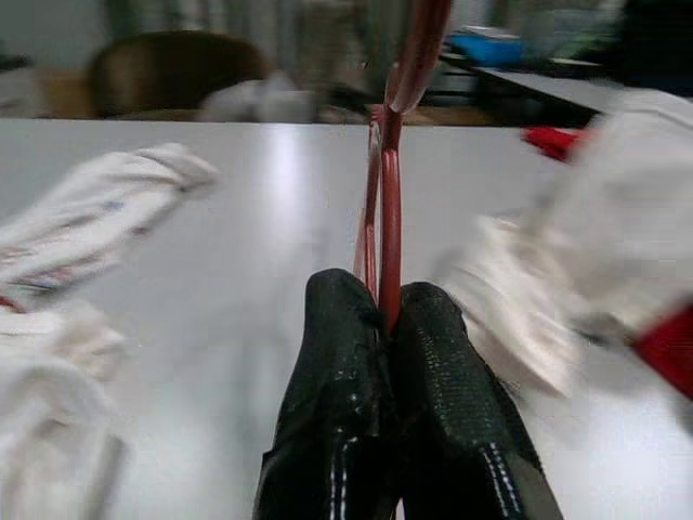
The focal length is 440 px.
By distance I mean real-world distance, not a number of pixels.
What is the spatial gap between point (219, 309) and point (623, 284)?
240 millimetres

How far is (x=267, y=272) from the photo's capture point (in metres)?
0.32

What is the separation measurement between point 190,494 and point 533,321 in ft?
0.57

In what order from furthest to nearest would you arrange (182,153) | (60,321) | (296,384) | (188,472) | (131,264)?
(182,153) → (131,264) → (60,321) → (188,472) → (296,384)

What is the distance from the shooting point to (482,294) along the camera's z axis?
0.23m

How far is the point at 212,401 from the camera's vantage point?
0.701 ft

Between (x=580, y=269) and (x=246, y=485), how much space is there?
21.4 centimetres

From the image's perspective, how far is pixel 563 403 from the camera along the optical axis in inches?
8.74

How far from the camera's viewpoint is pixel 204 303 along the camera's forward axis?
11.05 inches

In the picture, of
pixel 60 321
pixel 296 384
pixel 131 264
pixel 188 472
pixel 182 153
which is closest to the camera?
pixel 296 384

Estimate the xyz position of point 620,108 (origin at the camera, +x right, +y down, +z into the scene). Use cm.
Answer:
(17.3, -9.4, 27.0)

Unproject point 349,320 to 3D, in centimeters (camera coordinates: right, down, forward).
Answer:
(0.1, 1.0, 7.3)

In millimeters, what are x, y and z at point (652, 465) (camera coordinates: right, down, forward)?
(139, 92, 196)

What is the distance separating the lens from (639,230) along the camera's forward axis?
24.9 centimetres

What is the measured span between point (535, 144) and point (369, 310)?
66.1 centimetres

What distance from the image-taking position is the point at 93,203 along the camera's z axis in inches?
13.77

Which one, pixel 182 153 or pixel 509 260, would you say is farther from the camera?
pixel 182 153

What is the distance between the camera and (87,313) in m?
0.26

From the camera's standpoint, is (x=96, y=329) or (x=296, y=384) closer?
(x=296, y=384)

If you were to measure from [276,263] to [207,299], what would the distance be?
6.2 cm

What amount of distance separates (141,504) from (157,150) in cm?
34.3

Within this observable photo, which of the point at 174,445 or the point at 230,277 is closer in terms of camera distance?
the point at 174,445

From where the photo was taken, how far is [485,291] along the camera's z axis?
234mm
